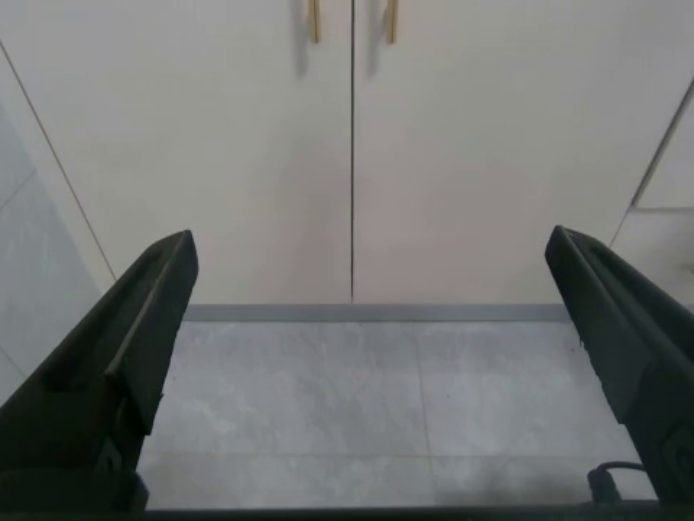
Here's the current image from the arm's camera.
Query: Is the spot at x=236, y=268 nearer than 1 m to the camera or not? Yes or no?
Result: Yes
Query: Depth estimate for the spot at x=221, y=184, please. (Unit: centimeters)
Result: 69.8 cm.
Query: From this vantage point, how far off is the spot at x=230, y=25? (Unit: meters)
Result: Its depth is about 0.544 m.
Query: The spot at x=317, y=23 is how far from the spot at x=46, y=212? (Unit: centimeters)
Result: I get 48.4 cm.
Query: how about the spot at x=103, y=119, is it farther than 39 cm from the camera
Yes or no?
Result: Yes
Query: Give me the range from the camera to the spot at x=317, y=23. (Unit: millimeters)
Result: The camera is 525 mm from the spot at x=317, y=23.
